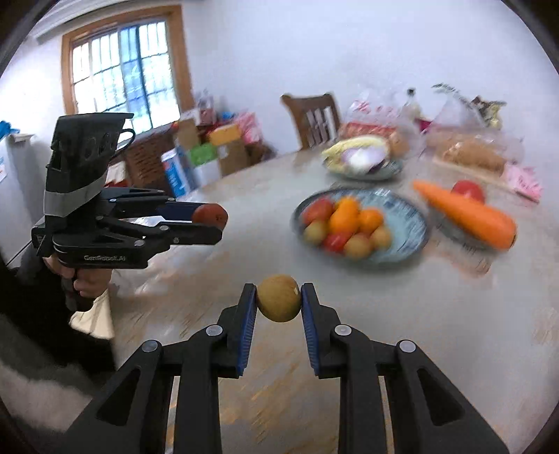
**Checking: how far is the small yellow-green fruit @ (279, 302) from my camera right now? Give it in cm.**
The depth is 10.8cm.

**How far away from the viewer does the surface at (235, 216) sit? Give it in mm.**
Around 332mm.

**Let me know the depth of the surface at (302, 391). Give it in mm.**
119mm.

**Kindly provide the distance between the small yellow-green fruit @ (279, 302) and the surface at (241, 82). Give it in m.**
~2.073m

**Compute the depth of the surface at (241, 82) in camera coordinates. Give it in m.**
Looks like 1.576m.

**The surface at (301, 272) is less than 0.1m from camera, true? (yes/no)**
No.

